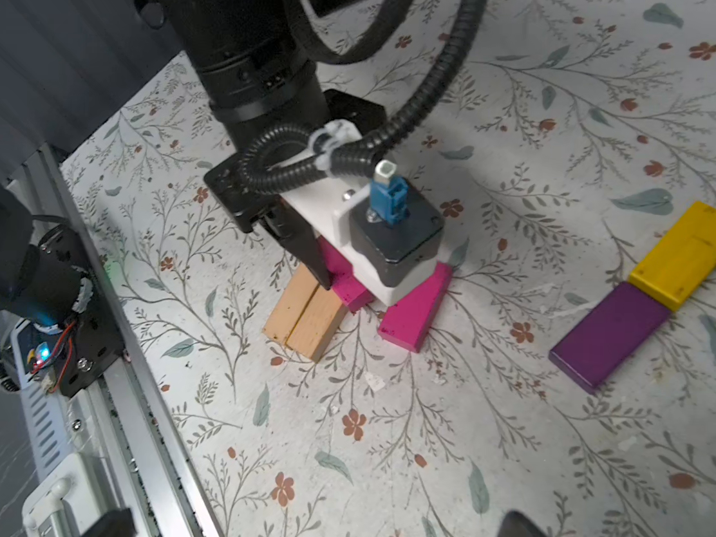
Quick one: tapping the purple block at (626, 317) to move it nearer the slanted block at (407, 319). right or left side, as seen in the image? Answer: Right.
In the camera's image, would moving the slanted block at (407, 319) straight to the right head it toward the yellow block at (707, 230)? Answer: Yes.
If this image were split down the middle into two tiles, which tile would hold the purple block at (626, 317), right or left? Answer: Right.
